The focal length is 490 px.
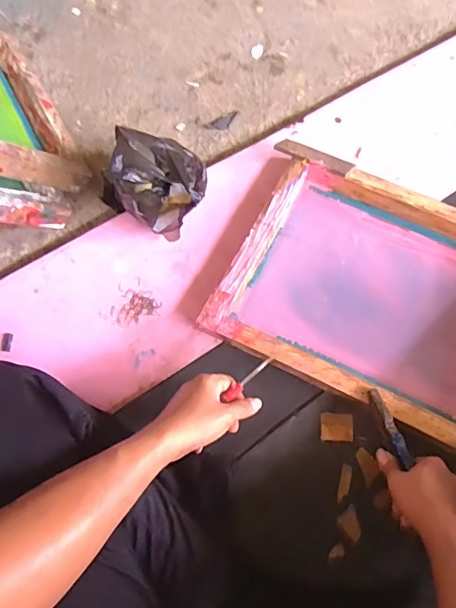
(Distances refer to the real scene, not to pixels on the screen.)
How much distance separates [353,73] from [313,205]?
12.74 inches

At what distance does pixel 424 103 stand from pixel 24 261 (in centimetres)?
74.7

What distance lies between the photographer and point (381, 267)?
0.75 meters

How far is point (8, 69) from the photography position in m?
0.87

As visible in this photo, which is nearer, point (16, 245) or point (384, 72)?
point (16, 245)

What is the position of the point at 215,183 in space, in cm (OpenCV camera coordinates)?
(-1.9, -20.1, 81.4)

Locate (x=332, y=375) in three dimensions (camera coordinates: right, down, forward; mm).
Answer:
(143, 98, 659)

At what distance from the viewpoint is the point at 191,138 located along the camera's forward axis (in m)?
0.88

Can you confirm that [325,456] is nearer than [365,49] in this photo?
Yes

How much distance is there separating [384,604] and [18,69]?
98.4 centimetres

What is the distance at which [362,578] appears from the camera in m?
0.59

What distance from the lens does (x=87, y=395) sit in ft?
2.23

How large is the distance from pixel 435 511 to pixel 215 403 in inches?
10.31

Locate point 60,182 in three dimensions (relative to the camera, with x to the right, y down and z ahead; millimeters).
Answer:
(-263, -192, 783)

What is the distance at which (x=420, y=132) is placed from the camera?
2.811 ft

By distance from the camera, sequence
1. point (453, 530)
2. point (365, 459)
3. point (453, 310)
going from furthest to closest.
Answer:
point (453, 310) → point (365, 459) → point (453, 530)

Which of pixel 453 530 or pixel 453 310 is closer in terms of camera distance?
pixel 453 530

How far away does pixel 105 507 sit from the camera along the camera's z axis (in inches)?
17.92

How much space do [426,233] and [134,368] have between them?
0.50m

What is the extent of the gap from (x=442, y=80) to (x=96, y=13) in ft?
2.24

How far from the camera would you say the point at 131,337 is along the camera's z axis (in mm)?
719

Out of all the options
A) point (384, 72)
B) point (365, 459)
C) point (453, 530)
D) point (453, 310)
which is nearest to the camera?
point (453, 530)

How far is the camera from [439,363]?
0.70 metres
